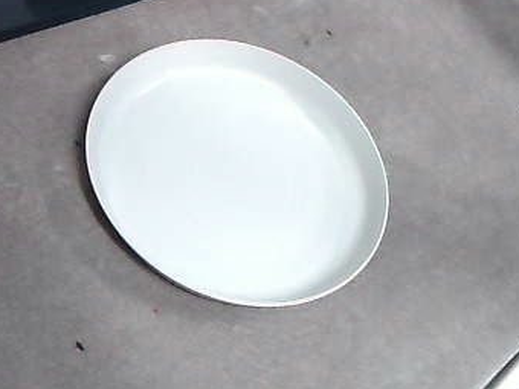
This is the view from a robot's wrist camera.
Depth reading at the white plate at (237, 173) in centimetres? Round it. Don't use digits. forty-three centimetres
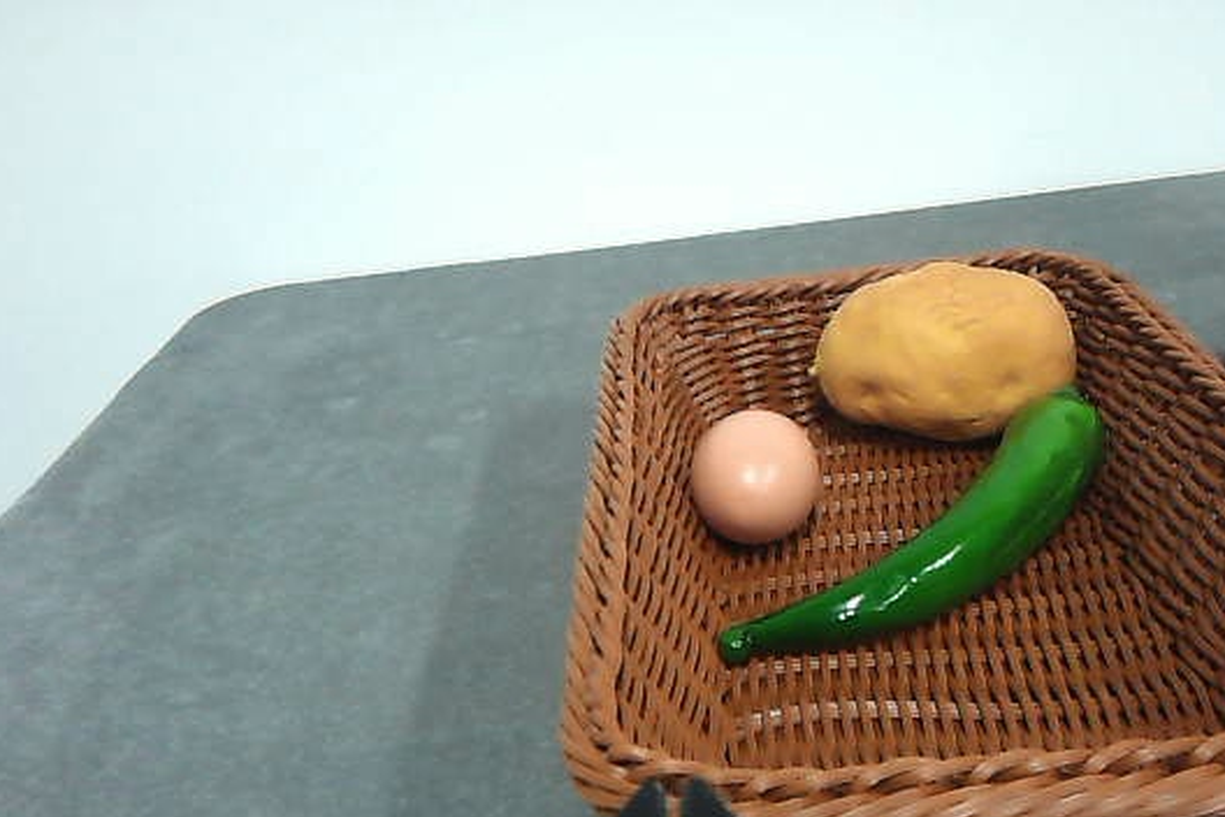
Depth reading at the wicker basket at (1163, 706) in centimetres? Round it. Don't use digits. twenty-eight centimetres
